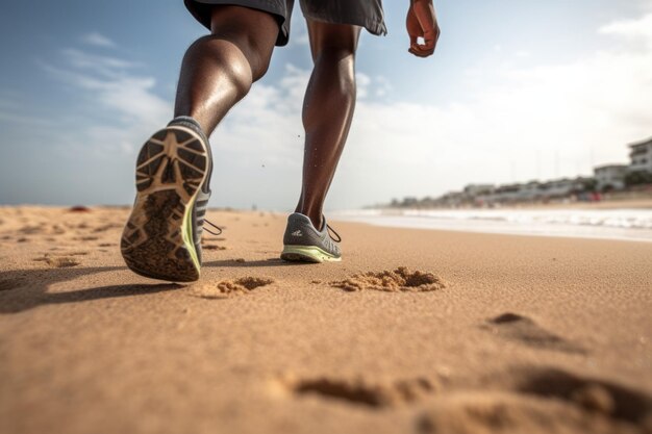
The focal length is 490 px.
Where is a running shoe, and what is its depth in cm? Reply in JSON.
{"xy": [170, 204], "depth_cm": 78.1}
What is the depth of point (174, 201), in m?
0.782
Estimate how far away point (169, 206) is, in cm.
78.0
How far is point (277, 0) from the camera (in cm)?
106.6
